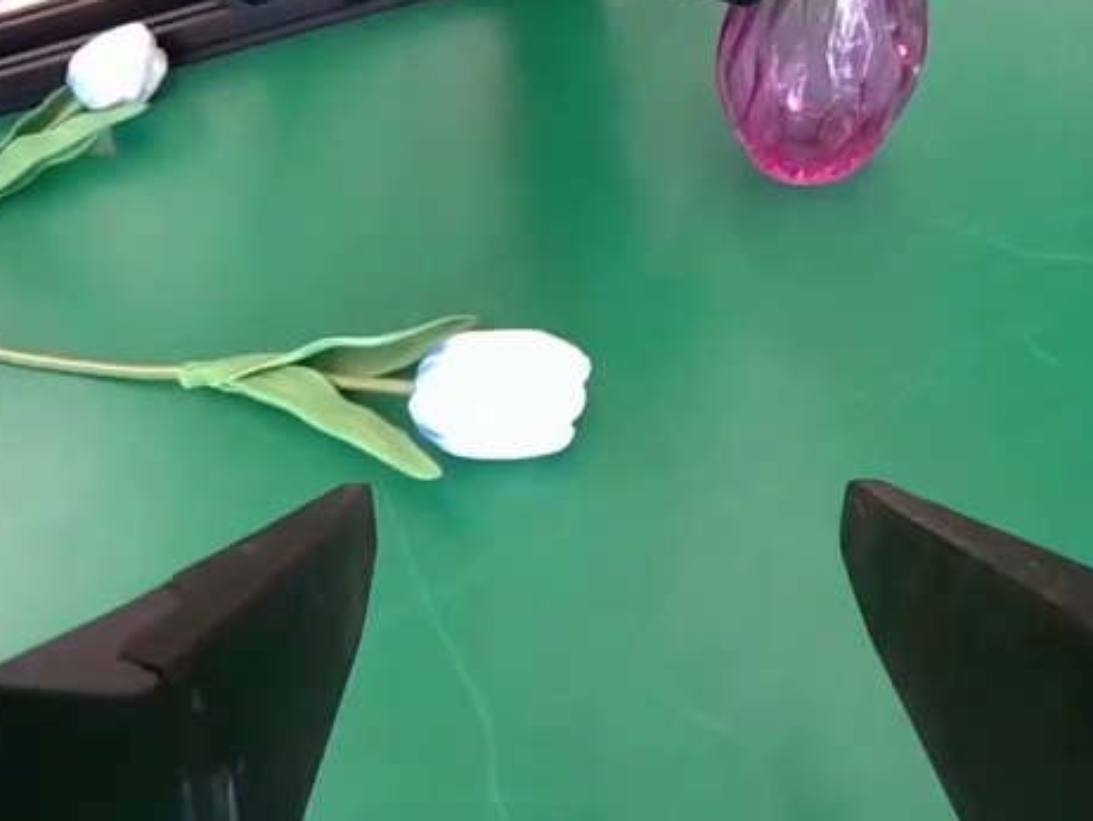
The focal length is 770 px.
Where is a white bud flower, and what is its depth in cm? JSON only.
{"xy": [498, 396], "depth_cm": 21.1}
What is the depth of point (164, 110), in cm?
36.6
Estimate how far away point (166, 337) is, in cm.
28.1
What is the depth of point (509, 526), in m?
0.212
